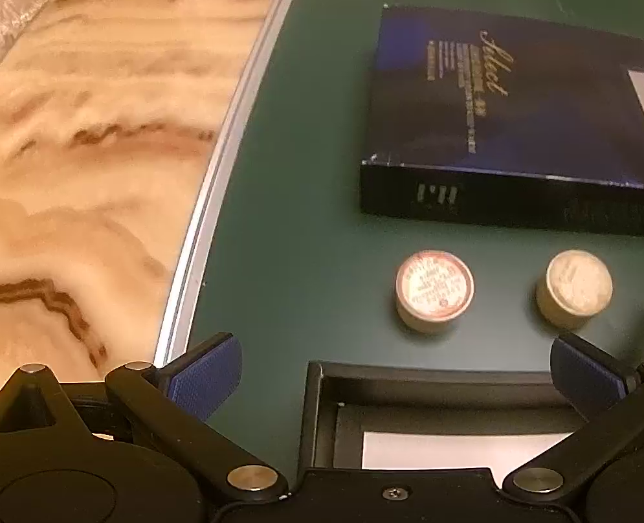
does the spot at (275,99) sit further than 20 inches away from the lens
(yes/no) Answer: No.
Looking at this photo, what's the depth of the spot at (580,487)? (Unit: inches) Number only. Answer: 2.2
What's farther from the viewpoint: the spot at (218,372) or the spot at (112,38)? Answer: spot at (112,38)
distance camera the spot at (538,420)
(Unit: inches) Number only. Answer: 8.6
